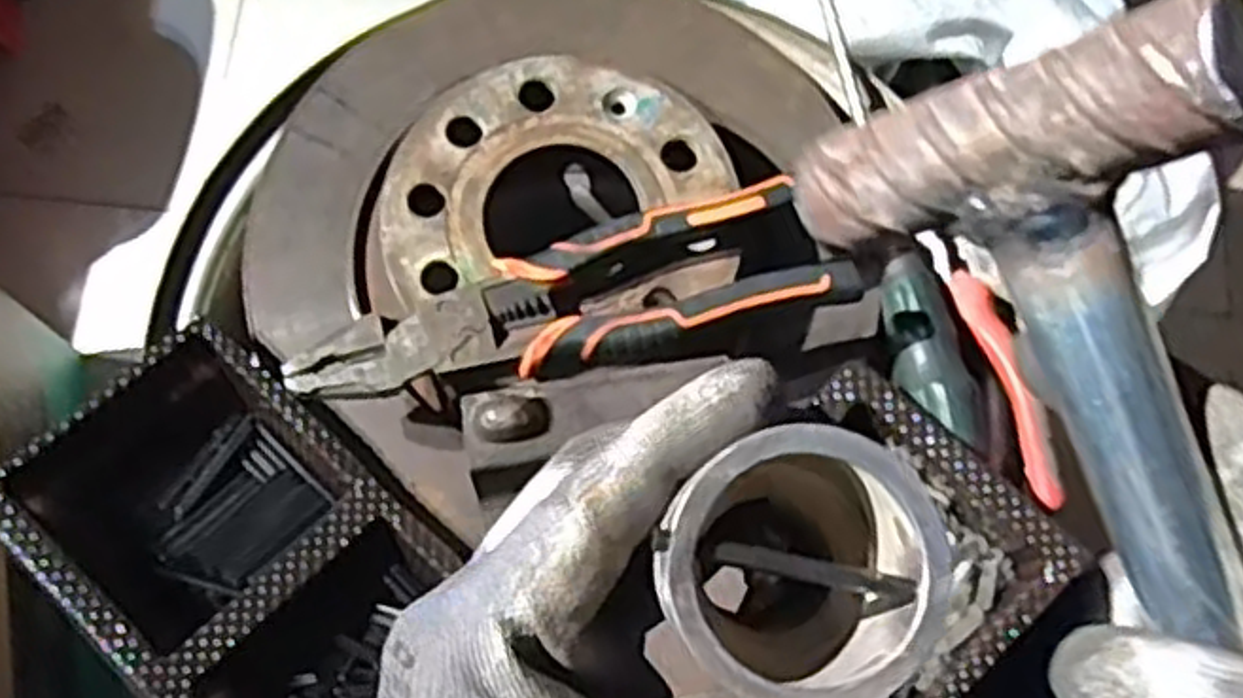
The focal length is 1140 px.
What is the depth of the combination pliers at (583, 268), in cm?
44.3
